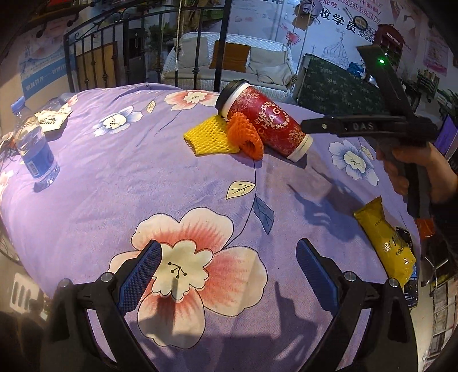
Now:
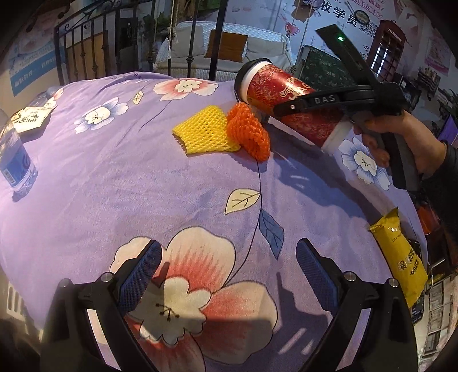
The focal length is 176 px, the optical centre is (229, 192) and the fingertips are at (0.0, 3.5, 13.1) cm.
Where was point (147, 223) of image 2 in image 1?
[164, 204]
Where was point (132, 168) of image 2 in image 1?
[151, 164]
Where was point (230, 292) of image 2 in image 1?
[228, 253]
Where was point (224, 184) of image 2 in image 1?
[226, 177]
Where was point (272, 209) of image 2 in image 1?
[265, 196]
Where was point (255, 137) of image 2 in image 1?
[251, 137]
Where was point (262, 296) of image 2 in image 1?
[254, 259]
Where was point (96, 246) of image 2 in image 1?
[119, 222]
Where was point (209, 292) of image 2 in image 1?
[211, 252]
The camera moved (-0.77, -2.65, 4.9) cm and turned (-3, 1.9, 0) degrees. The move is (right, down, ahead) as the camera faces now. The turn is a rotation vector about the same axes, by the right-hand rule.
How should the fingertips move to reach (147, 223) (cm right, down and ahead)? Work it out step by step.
Match in image 1: (164, 204)
Lens distortion: too large to triangulate
Estimated depth: about 15.9 cm
Right of the camera: about -8.2 cm
Down from the camera: about 3.0 cm
From the fingertips = (right, down, depth) - fingertips = (-8.2, 3.0, 15.9) - (0.0, 3.5, 13.1) = (-8.2, -0.5, 2.8) cm
Between the fingers? no
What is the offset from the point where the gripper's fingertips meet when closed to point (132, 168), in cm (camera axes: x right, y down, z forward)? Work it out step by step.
Match in image 1: (151, 164)
Lens distortion: large, but it mostly cancels out here
Corrected for the turn = (151, 164) rotated by (3, -1.9, 0) degrees = (143, 154)
Shift in y = 154 - 168 = -14 px
Pixels from centre = 154 - 192 = -38 px
Depth = (focal length * move down - pixels from centre * move ahead) / shift = (176 * (-2.65) - (-38) * 4.9) / (-14) = (-466.4 - (-186.2)) / (-14) = -280.2 / (-14) = 20.0 cm
Right of the camera: about -12.5 cm
Down from the camera: about -3.1 cm
From the fingertips = (right, down, depth) - fingertips = (-12.5, -3.1, 20.0) - (0.0, 3.5, 13.1) = (-12.5, -6.6, 6.9) cm
Between the fingers? no
